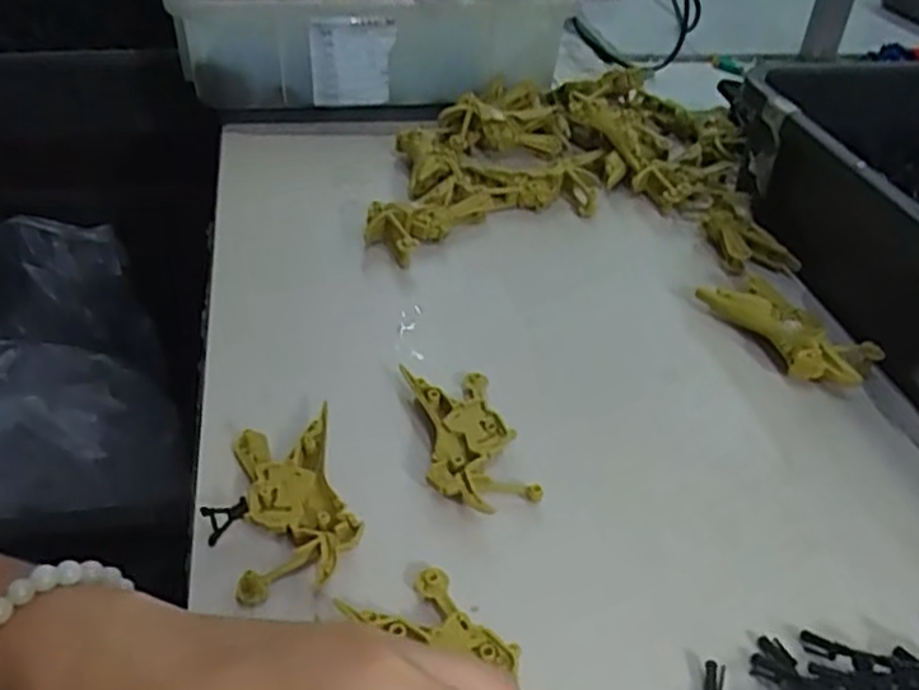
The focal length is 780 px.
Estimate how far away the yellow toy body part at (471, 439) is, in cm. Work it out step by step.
Edges: (400, 365), (540, 500)
Physical span ≈ 9.9 cm
Apparent span = √((540 − 400)² + (500 − 365)²) = 194 px
Depth = focal length × physical span ÷ apparent span = 780 × 9.9 ÷ 194 = 39.8 cm
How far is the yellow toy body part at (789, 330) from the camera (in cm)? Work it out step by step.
Edges: (700, 287), (862, 382)
Physical span ≈ 11.5 cm
Apparent span = √((862 − 700)² + (382 − 287)²) = 188 px
Depth = focal length × physical span ÷ apparent span = 780 × 11.5 ÷ 188 = 47.7 cm
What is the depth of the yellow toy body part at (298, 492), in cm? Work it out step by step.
Edges: (322, 405), (322, 587)
Physical span ≈ 8.4 cm
Apparent span = 587 − 405 = 182 px
Depth = focal length × physical span ÷ apparent span = 780 × 8.4 ÷ 182 = 36.0 cm
